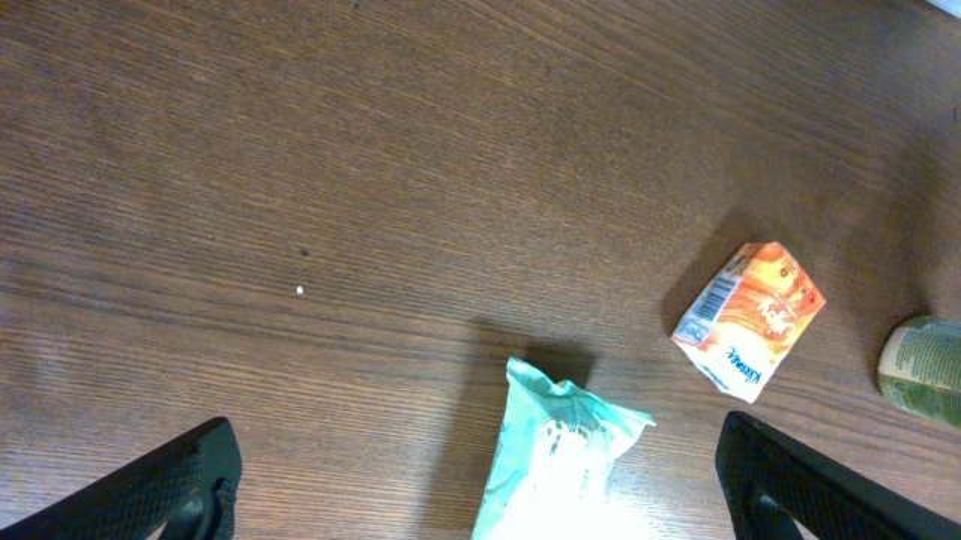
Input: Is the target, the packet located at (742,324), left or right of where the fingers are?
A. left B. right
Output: B.
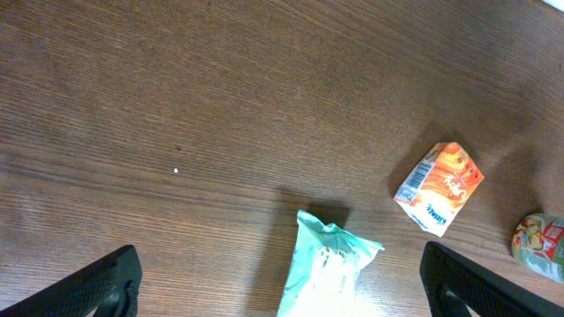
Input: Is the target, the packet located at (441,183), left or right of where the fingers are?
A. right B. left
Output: A.
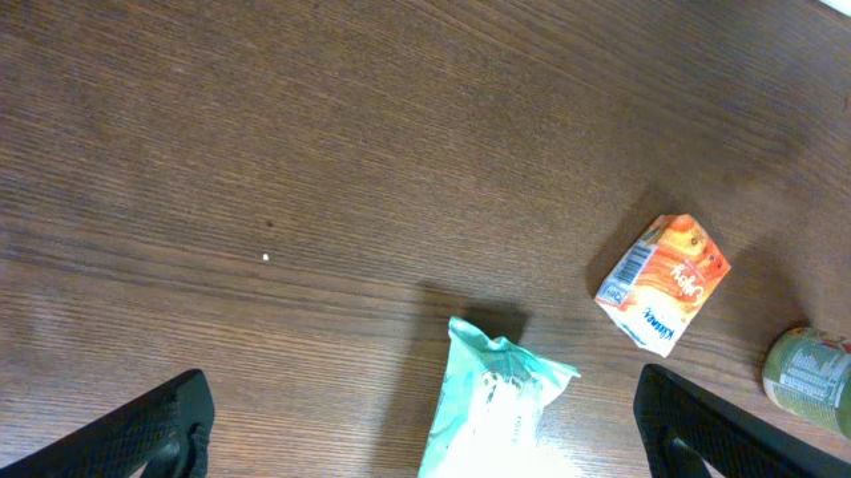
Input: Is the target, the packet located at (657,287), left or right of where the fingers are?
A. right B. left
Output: A.
